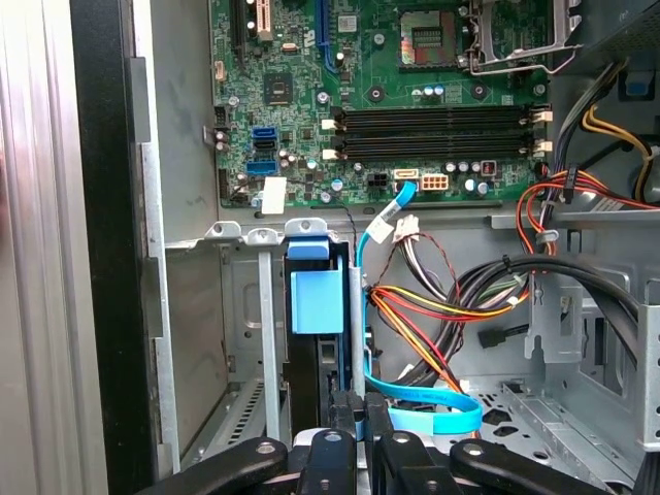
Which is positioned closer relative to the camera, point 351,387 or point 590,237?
point 351,387

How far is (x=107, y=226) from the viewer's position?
15.1cm

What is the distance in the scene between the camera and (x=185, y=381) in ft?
0.742

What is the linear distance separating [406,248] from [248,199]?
12.3 cm

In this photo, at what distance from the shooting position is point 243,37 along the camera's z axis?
295 millimetres

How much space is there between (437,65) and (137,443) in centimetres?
29.3

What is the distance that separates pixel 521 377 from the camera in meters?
0.326

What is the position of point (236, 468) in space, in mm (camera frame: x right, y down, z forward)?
(-22, 51, 95)

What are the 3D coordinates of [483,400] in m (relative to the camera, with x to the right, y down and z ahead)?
(0.116, 0.112, 0.307)

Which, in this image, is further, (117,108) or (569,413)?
(569,413)

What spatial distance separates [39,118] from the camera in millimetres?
323

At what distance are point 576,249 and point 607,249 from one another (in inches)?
1.50

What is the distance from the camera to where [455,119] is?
0.960ft

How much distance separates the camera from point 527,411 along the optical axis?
27.1 cm

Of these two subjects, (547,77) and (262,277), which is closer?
(262,277)

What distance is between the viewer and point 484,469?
3.86 inches

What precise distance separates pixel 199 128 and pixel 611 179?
12.03 inches

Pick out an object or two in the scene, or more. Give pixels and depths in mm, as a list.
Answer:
- disk (316,300): 169 mm
